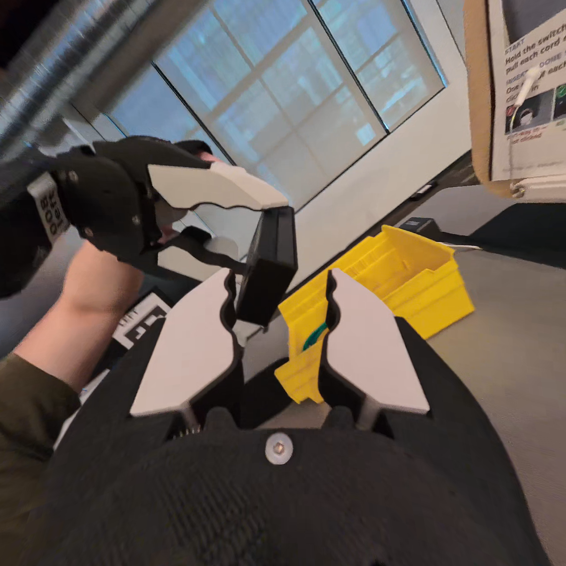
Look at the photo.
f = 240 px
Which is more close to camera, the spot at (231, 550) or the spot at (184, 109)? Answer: The spot at (231, 550), by the look of it.
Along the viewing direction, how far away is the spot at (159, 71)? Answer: Its depth is about 2.38 m.
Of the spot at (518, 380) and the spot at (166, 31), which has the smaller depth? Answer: The spot at (518, 380) is closer to the camera.
